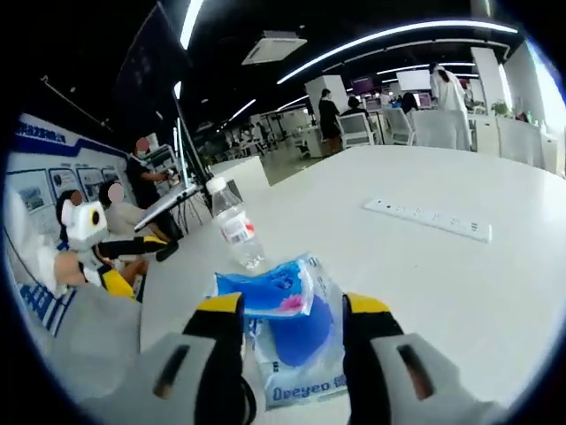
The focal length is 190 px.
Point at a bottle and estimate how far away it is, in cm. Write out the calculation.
Pixel: (228, 212)
Endpoints: (220, 229), (247, 216)
Apparent size = √((247 - 220)² + (229 - 216)²) = 30 px
True size ≈ 5.0 cm
Depth = focal length · true size / apparent size = 190 · 5.0 / 30 = 31.7 cm
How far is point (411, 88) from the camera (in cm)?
195.5
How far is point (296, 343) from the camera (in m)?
0.175
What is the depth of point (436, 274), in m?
0.190
